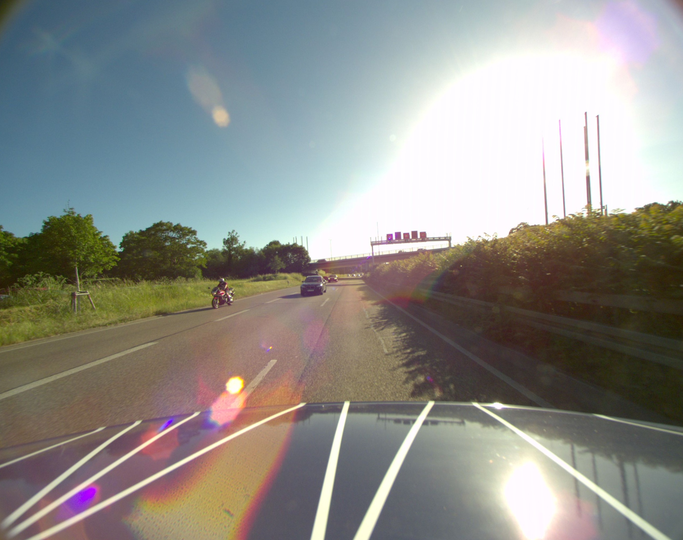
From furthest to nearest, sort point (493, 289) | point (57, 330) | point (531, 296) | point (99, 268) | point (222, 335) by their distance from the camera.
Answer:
point (99, 268) → point (57, 330) → point (222, 335) → point (493, 289) → point (531, 296)

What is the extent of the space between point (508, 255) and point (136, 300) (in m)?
17.9

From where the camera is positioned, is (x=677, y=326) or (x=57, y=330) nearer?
(x=677, y=326)

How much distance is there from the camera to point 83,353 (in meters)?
6.32

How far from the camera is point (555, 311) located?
13.7 feet

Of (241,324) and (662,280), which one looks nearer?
(662,280)

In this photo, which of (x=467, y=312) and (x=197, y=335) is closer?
(x=467, y=312)

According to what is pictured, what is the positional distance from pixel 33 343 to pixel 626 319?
13.5 meters

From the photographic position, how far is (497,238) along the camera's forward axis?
23.0ft

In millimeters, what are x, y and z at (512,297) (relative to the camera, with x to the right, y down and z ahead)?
(3740, 593, 5325)

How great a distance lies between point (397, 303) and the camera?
13.8m

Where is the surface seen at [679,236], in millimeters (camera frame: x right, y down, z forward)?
(4623, -447, 3295)

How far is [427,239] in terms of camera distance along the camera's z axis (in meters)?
53.4

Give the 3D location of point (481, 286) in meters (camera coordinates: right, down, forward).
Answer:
(3.54, 0.42, 6.17)

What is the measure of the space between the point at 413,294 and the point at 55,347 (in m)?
13.0

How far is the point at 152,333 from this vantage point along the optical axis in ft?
27.3

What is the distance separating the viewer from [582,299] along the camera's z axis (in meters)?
3.80

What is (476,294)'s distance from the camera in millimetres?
6348

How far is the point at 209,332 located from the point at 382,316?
6.10m

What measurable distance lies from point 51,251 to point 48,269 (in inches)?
92.0

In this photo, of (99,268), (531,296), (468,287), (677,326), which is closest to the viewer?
(677,326)

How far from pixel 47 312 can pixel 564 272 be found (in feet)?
59.0

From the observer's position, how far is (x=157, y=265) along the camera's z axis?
56.1 meters
